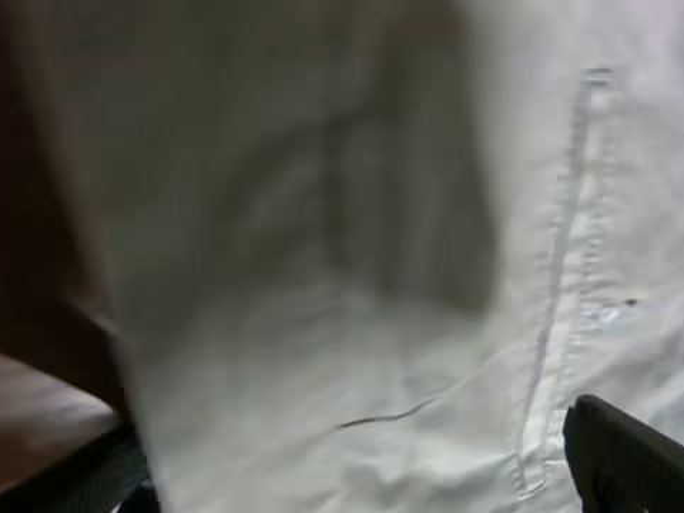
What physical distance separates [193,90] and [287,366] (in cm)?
5.5

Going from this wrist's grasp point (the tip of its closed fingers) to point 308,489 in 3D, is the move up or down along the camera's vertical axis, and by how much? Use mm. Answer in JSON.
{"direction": "down", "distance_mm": 22}

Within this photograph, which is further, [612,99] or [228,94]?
[612,99]

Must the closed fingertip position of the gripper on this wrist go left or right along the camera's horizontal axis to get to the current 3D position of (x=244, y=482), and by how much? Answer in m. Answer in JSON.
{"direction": "left", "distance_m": 0.027}

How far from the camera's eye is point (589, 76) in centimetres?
10.8

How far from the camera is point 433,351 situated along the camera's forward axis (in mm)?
115

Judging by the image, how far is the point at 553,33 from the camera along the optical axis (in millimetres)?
99

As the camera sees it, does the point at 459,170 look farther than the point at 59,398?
Yes

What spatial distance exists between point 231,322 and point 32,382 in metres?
0.032

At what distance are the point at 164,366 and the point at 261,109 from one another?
0.163 ft

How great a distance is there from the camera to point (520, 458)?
0.158 metres

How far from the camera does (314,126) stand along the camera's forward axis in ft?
0.269

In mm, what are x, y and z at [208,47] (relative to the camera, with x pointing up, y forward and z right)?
(32, 72, -20)

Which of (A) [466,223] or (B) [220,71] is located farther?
(A) [466,223]

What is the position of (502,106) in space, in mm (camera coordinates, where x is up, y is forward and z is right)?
(33, 100, 36)

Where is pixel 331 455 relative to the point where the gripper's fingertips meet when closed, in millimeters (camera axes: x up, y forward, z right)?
(-14, 16, -9)

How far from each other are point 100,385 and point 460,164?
82mm

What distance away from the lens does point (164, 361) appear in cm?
8.7

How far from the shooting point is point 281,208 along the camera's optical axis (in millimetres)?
86

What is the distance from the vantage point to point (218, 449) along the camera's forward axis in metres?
0.095

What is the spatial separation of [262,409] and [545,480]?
129 millimetres

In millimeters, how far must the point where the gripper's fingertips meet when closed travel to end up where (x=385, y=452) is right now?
31

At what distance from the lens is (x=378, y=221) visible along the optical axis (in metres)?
0.094

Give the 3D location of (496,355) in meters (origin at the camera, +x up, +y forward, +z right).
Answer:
(-0.028, 0.129, 0.044)
